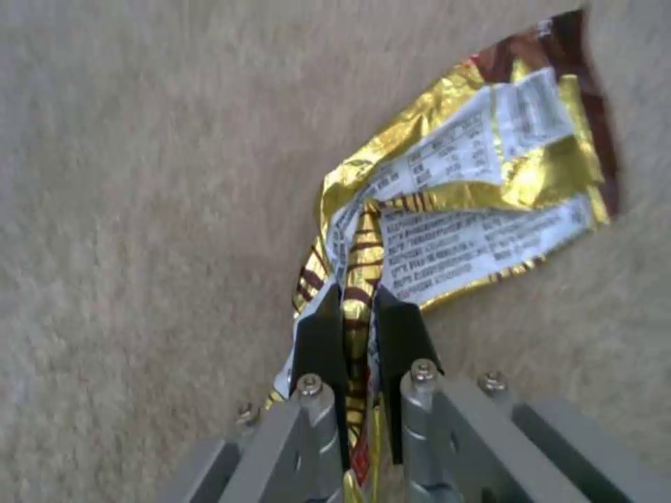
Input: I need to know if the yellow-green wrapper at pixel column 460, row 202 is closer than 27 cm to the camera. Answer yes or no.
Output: yes
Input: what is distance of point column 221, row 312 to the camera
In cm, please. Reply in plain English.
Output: Point column 221, row 312 sits 13.3 cm from the camera.
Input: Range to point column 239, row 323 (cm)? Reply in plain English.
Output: In this image, the depth of point column 239, row 323 is roughly 13.2 cm.
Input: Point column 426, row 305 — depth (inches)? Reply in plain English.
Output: From the viewpoint of this photo, point column 426, row 305 is 5.5 in away.
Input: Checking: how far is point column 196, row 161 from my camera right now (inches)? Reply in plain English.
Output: Point column 196, row 161 has a depth from the camera of 6.0 in.
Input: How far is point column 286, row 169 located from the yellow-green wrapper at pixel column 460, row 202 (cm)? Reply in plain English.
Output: Point column 286, row 169 and the yellow-green wrapper at pixel column 460, row 202 sit about 7.5 cm from each other.
